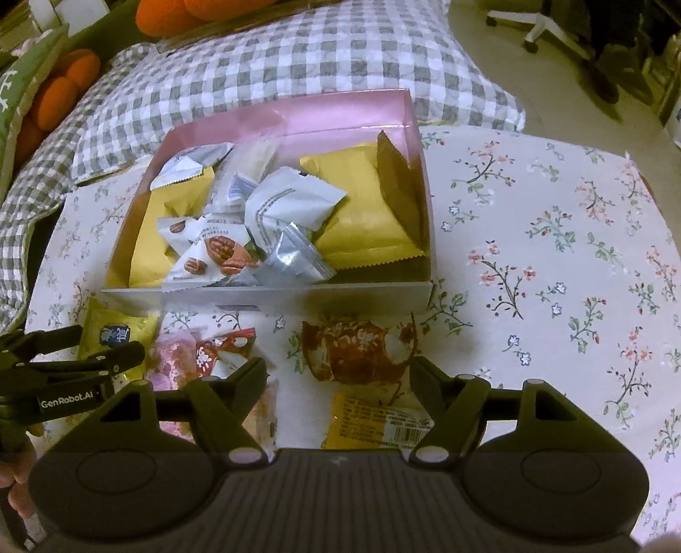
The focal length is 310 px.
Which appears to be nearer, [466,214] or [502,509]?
[502,509]

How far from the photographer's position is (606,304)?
0.603ft

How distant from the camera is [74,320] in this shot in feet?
0.828

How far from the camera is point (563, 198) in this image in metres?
0.226

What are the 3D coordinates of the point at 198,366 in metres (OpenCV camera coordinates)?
(-0.089, 0.049, 0.184)

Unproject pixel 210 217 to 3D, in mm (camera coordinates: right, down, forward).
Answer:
(-83, -47, 193)

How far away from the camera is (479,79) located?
25.5 cm

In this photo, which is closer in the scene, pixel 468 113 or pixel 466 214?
pixel 466 214

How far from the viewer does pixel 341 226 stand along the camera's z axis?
19.0 centimetres

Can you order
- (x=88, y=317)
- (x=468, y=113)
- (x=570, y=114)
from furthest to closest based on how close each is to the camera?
(x=570, y=114) → (x=468, y=113) → (x=88, y=317)

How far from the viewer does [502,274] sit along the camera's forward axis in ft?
0.681

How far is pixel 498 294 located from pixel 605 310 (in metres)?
0.101

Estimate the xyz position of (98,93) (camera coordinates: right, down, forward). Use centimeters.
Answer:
(-45.4, -37.1, 38.2)

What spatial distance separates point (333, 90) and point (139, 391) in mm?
303

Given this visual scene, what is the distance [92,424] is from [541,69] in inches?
59.06

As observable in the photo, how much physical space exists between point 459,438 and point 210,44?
485 mm

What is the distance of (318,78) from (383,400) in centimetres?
29.4

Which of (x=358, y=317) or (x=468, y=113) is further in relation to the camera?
(x=468, y=113)

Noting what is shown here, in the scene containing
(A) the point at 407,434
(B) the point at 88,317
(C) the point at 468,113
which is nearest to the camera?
(A) the point at 407,434

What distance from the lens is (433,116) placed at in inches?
10.80

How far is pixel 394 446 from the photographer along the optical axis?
162 mm

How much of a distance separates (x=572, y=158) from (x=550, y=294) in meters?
0.174

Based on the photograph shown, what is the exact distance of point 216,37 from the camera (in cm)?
32.0
